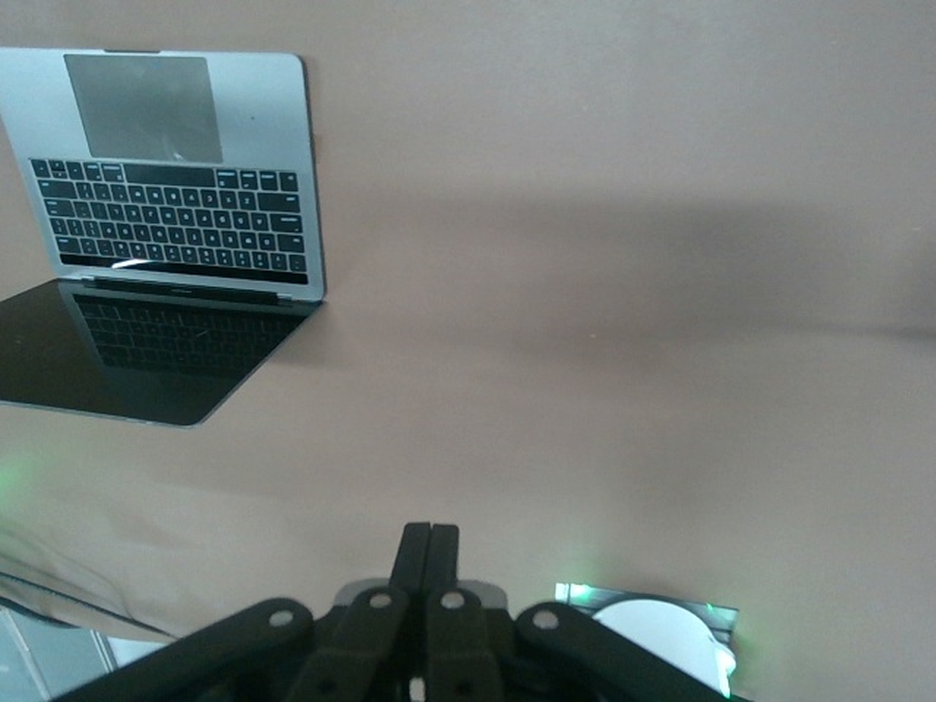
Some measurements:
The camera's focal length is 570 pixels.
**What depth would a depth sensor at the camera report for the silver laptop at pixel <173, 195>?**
approx. 0.521 metres

